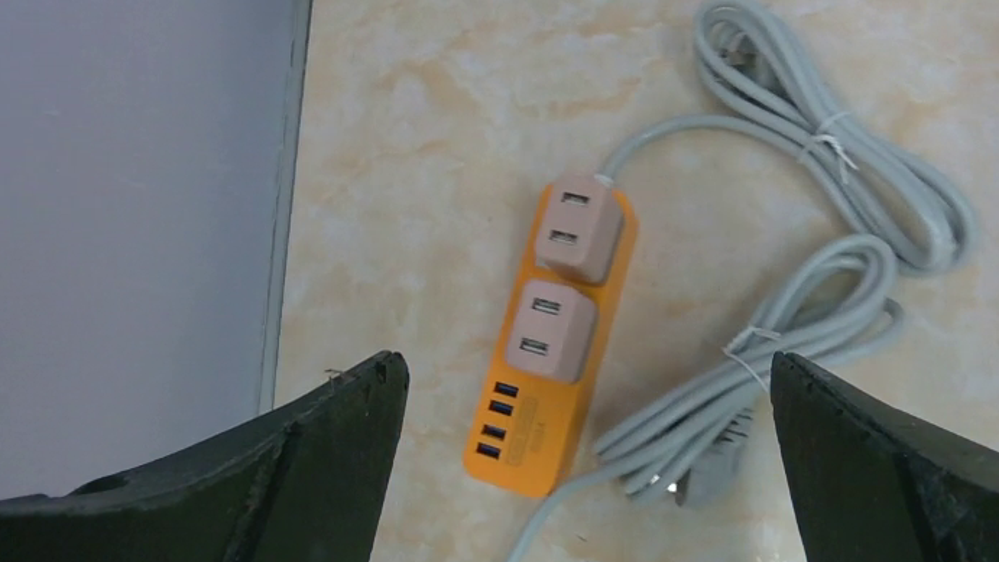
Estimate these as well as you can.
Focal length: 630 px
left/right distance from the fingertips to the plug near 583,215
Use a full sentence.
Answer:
The left/right gap between the gripper fingers and the plug near 583,215 measures 0.2 cm to the left.
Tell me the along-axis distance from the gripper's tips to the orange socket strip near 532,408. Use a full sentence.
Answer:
Moving straight along its axis, the tool tip reaches the level of the orange socket strip near 532,408 after 7.2 cm.
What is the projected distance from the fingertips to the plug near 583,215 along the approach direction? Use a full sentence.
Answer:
Along the gripper's pointing direction, the plug near 583,215 lies ahead of the fingertips by 11.8 cm.
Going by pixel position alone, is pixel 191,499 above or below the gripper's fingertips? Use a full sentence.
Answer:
In the photo, pixel 191,499 is below the gripper's fingertips.
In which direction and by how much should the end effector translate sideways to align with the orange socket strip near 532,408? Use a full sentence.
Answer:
To line the gripper up with the orange socket strip near 532,408, it needs to move 2.7 cm to the left.
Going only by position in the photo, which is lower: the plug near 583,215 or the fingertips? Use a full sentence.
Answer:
The fingertips are lower in the photo.
